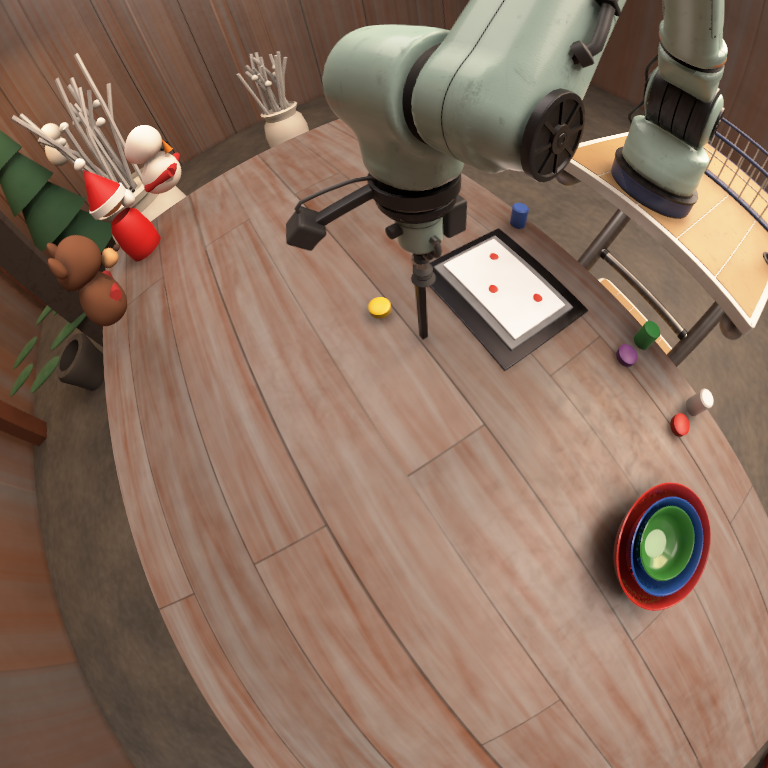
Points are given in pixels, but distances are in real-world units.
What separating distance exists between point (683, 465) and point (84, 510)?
2494 millimetres

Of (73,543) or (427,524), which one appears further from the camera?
(73,543)

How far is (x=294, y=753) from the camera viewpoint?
0.310 metres

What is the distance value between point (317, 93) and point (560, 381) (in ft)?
13.874

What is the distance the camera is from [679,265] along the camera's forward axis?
4.760 feet

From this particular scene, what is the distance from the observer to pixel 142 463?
0.552 metres

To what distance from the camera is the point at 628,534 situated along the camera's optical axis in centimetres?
38.5

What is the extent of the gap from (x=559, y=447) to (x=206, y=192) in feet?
3.973

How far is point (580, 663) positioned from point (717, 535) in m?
0.326

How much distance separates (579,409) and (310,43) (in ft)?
13.923

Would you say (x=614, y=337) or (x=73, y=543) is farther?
(x=73, y=543)

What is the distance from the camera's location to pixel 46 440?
5.223 feet

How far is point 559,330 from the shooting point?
1.767ft

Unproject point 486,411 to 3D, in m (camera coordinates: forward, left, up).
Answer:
(0.508, -0.157, -0.042)

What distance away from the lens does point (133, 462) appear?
1.824ft

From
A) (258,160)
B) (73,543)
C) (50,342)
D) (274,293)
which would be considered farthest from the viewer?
(50,342)

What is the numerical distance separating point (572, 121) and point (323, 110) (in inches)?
150.59

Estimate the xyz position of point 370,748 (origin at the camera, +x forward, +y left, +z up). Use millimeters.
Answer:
(311, 21, -559)

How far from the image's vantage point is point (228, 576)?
0.453m

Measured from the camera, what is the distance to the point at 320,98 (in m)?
2.922

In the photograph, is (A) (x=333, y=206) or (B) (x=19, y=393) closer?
(A) (x=333, y=206)

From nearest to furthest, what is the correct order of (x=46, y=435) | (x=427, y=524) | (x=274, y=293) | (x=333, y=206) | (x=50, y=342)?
(x=333, y=206) → (x=427, y=524) → (x=274, y=293) → (x=46, y=435) → (x=50, y=342)

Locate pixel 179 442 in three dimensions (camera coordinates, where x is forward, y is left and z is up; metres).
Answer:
(0.559, 0.383, -0.110)
